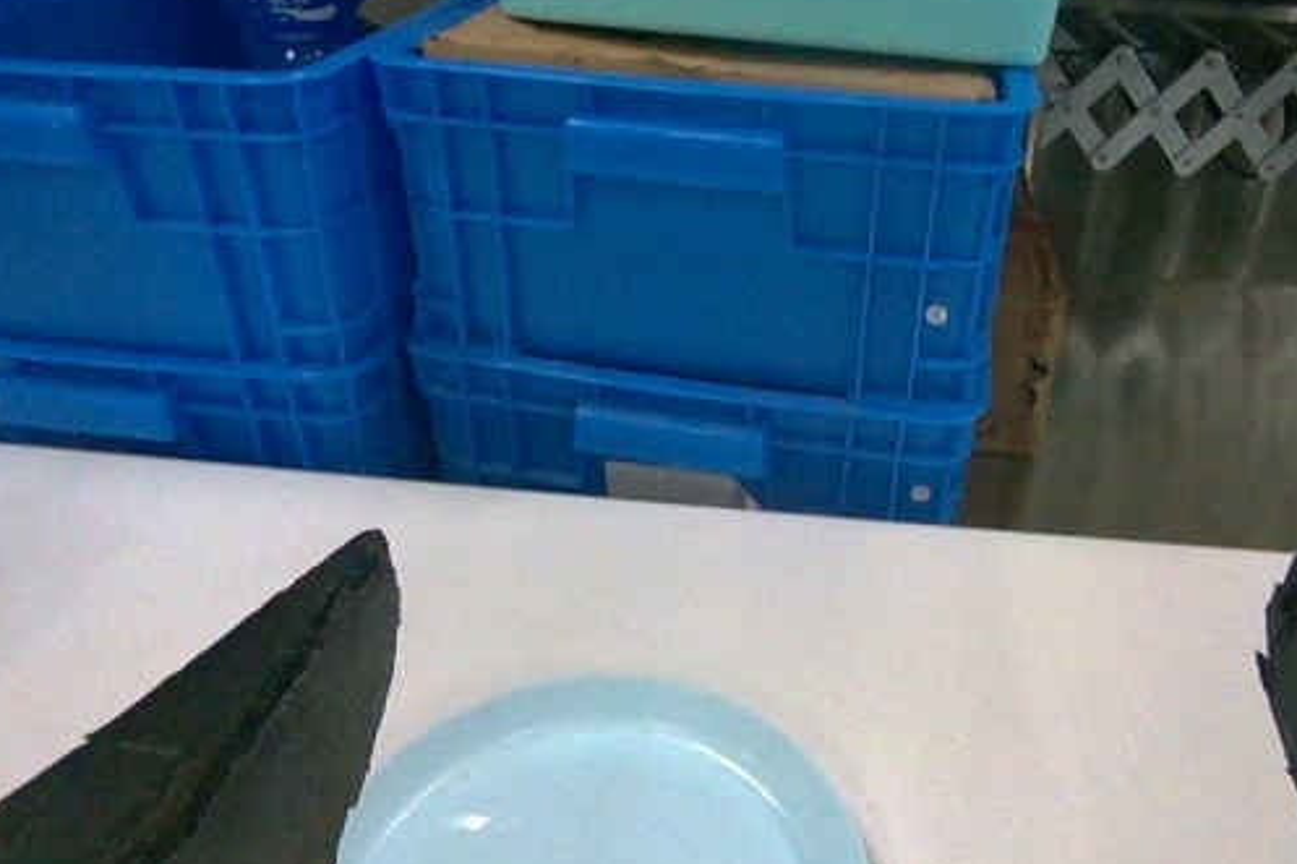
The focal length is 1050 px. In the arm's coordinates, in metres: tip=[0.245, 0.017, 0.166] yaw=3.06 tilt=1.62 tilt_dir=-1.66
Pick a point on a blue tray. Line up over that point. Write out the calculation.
Blue tray: pixel (604, 828)
Where the gripper would land: below the picture
Error right in the picture ≈ -0.052 m
Error up in the picture ≈ 0.169 m
Picture right, in the arm's axes = (cos(yaw), sin(yaw)) = (cos(3.06), sin(3.06)) = (-0.997, 0.082)
Picture up, in the arm's axes = (-sin(yaw), cos(yaw)) = (-0.082, -0.997)
Move = error right × picture right + error up × picture up = -0.052 × (-0.997, 0.082) + 0.169 × (-0.082, -0.997) = (0.038, -0.173) m
Goal = tip + move = (0.245, 0.017) + (0.038, -0.173) = (0.283, -0.156) m
Distance to move = √(0.038² + (-0.173)²) = 0.177 m
Lined up already (within 0.02 m)? 0.177 ≥ 0.02, so no
